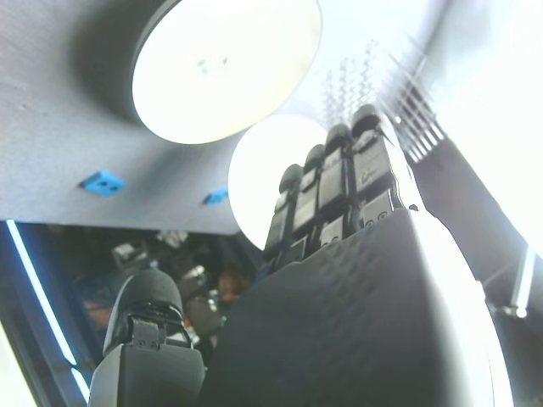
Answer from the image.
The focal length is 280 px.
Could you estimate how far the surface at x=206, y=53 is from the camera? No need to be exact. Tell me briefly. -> Roughly 0.25 m.
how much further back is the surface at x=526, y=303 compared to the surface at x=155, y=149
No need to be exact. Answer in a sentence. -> The surface at x=526, y=303 is 0.25 m farther back.
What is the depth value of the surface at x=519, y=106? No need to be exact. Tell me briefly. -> Close to 0.45 m.
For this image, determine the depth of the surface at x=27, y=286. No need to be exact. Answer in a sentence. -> I'd estimate 0.47 m.
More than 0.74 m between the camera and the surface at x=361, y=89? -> No.
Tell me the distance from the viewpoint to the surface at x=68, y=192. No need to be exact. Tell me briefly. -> About 0.30 m from the camera.
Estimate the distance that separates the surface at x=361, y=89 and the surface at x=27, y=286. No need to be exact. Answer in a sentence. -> They're about 0.67 m apart.
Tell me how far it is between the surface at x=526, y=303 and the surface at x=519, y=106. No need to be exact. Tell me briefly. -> Estimated: 0.40 m.
